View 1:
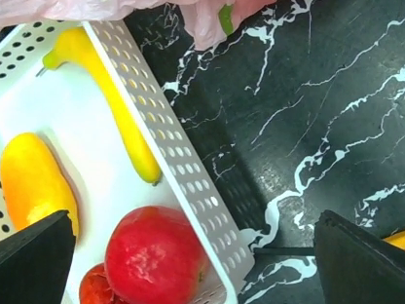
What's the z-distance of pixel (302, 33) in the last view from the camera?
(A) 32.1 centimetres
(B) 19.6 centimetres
A
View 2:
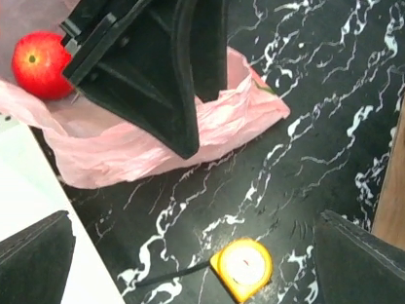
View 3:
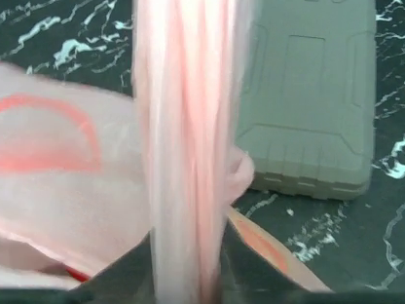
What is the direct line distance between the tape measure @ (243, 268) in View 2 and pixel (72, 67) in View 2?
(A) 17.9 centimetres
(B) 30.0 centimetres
B
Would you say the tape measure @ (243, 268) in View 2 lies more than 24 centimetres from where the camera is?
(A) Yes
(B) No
A
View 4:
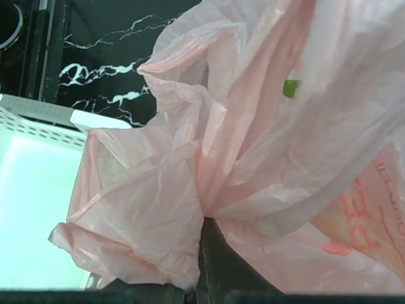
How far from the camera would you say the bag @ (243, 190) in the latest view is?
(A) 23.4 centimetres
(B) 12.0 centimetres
B
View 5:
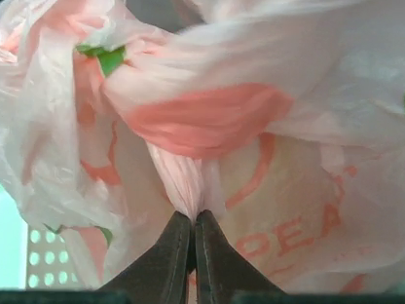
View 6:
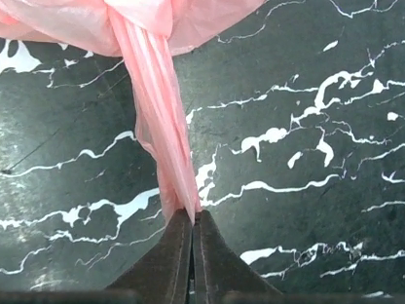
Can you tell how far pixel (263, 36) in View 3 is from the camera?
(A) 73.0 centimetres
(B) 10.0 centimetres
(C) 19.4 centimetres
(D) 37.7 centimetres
D
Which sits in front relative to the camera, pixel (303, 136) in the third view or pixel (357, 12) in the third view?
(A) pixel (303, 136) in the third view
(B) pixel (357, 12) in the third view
A
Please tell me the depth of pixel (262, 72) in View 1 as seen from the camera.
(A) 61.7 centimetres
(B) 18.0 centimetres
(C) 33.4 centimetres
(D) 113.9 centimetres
C
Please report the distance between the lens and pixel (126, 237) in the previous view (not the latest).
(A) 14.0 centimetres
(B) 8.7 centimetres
A
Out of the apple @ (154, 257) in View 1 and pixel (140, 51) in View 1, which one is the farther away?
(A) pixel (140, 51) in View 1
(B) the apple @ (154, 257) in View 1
A
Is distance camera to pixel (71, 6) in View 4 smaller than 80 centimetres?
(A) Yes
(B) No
A
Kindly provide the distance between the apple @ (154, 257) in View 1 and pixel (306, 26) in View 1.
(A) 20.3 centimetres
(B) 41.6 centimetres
A
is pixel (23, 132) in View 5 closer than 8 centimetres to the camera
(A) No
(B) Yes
A
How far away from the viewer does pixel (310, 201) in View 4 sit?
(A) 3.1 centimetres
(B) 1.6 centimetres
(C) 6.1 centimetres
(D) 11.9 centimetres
D
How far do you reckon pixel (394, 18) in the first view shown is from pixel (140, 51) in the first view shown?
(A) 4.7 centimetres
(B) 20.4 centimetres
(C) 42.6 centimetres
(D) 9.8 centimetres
B
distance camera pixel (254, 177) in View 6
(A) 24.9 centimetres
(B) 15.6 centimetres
A
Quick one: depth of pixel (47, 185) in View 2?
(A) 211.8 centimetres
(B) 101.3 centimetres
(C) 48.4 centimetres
C
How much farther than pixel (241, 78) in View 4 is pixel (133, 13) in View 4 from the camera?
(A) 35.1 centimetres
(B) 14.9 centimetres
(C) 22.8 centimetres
A
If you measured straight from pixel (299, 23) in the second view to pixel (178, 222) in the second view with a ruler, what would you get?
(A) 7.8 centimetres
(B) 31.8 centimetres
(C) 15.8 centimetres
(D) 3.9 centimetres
B
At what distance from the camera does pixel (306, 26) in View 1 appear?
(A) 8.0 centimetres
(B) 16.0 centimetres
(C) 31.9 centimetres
C
